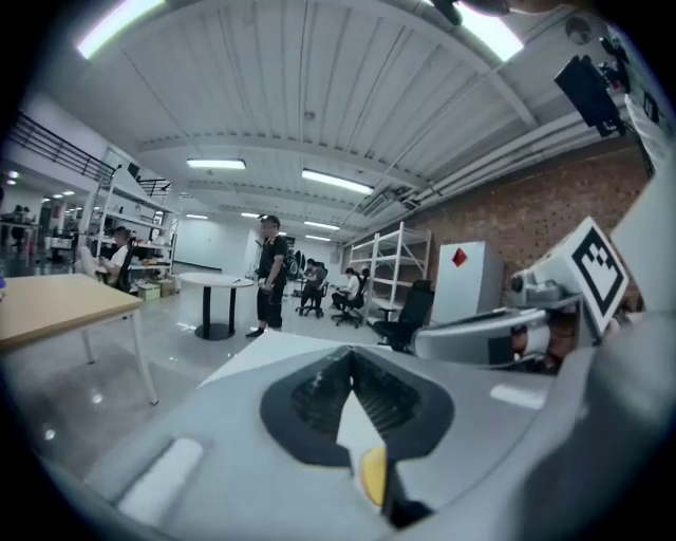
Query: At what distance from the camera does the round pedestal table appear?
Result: Its depth is about 1.44 meters.
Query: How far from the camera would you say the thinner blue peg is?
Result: I don't see a thinner blue peg.
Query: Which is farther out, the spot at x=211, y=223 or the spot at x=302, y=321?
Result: It would be the spot at x=211, y=223.
